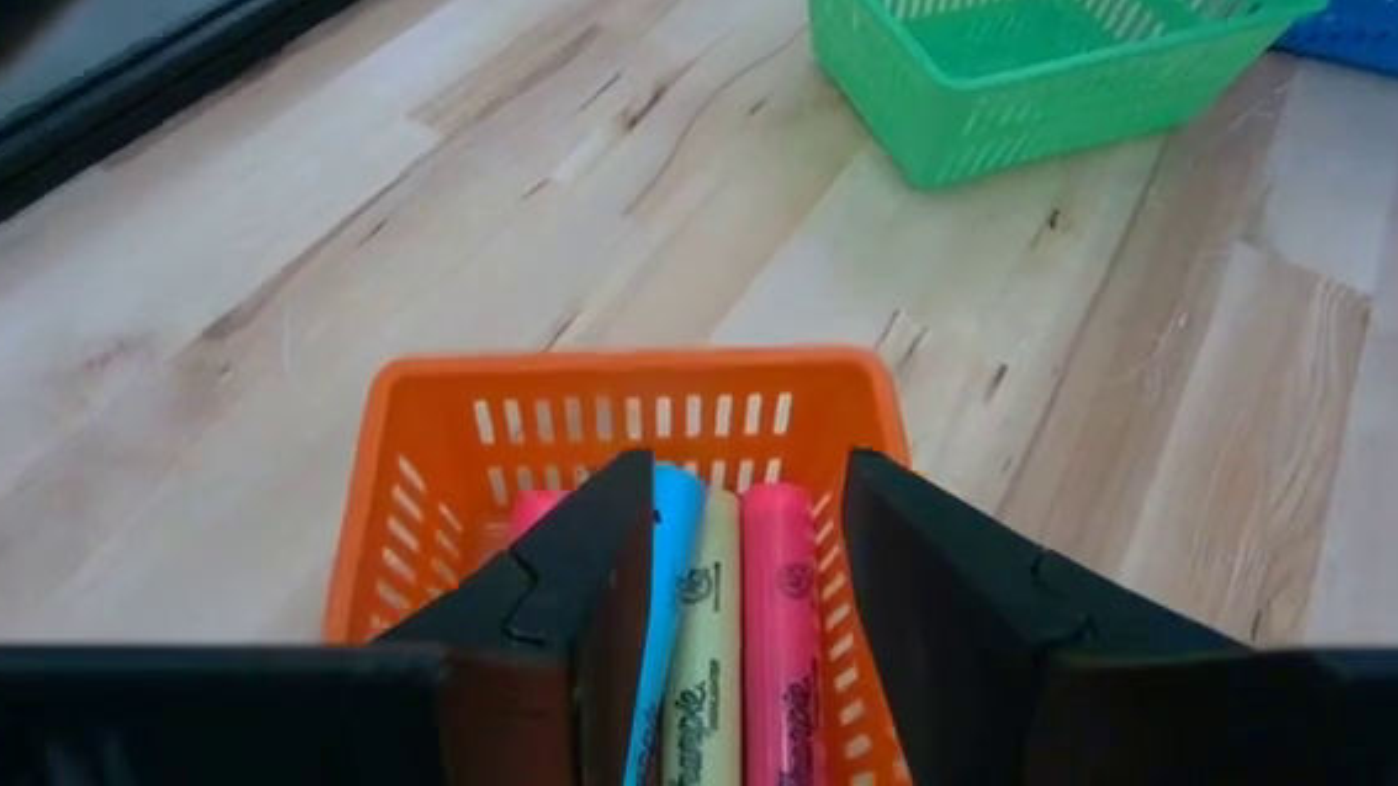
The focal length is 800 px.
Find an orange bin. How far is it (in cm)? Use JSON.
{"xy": [486, 427], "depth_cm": 18.7}
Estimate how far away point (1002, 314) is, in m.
0.258
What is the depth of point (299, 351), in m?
0.245
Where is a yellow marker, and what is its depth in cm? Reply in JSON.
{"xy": [711, 725], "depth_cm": 16.8}
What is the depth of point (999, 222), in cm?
28.1
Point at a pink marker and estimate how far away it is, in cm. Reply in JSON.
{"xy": [777, 513], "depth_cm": 19.4}
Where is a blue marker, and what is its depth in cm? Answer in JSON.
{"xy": [679, 489], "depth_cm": 18.2}
